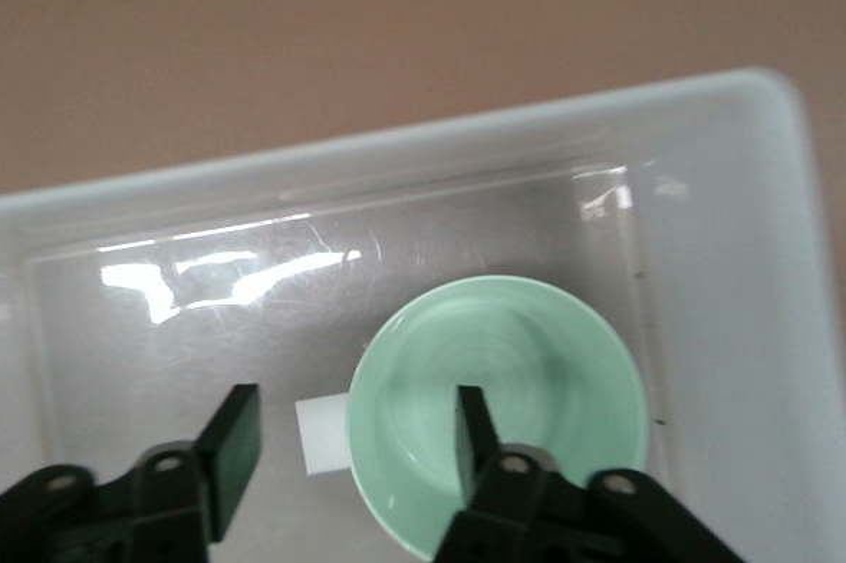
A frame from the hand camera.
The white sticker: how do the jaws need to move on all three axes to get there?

Move 2.4 cm to the left, 4.7 cm down and 9.6 cm forward.

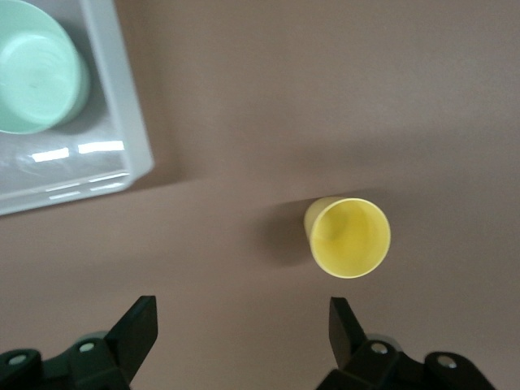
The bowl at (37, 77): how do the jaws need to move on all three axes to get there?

Move 22.9 cm to the left, 17.5 cm up and 18.3 cm forward.

